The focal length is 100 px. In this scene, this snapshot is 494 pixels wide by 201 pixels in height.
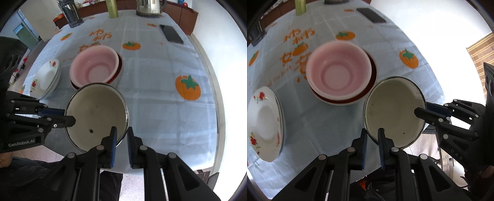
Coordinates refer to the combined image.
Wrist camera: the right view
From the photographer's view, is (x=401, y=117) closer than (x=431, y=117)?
No

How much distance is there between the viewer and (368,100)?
0.115m

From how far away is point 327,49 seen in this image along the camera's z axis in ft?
0.467

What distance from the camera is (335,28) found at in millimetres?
226

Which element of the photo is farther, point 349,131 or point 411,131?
point 349,131

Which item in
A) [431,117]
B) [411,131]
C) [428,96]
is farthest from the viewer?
[428,96]

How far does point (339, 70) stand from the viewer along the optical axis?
0.629 feet

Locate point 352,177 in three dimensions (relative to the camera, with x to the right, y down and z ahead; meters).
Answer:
(-0.045, 0.167, 0.176)

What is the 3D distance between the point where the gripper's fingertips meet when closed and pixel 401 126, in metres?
0.061

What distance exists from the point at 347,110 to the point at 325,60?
11.7 centimetres

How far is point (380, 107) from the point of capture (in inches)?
6.43

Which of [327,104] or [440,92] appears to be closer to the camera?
[327,104]

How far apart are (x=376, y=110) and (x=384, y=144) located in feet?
0.259

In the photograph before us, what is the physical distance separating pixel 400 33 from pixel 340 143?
1.457 feet

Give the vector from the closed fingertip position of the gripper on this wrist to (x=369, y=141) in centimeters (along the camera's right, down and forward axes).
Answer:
(-0.3, 4.4, 7.2)

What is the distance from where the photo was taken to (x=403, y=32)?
31.2 centimetres

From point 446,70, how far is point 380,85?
2.431ft

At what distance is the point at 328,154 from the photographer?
0.565 feet

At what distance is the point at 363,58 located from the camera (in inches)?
6.55

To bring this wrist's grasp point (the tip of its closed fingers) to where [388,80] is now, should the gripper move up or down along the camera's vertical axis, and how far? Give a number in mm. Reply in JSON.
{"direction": "up", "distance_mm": 71}

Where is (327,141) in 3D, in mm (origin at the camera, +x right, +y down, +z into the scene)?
(-93, 75, 177)

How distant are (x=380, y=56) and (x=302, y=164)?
354 mm

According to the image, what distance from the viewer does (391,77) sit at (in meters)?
0.128

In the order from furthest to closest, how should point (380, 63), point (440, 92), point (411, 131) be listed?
point (440, 92) > point (380, 63) > point (411, 131)

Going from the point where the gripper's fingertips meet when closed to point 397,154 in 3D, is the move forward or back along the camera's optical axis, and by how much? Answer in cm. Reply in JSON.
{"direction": "back", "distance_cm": 6.0}

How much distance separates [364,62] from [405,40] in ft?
0.869

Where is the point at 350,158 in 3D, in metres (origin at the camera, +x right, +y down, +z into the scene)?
(-0.018, 0.045, 0.071)
